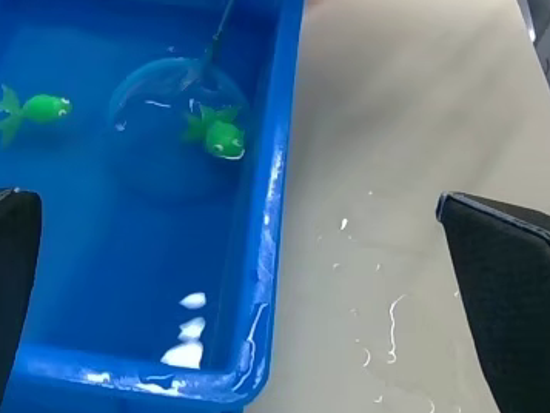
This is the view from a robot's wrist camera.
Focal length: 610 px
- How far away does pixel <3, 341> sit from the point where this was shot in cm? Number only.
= 7.9
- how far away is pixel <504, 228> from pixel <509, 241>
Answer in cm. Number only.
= 0.2
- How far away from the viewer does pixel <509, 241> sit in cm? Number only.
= 8.5
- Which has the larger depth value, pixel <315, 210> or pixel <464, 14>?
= pixel <464, 14>
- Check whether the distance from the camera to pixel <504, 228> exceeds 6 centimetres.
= Yes
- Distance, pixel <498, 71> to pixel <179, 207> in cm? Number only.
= 24.7
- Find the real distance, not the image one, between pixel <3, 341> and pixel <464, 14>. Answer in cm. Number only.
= 44.3
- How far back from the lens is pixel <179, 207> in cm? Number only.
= 26.7
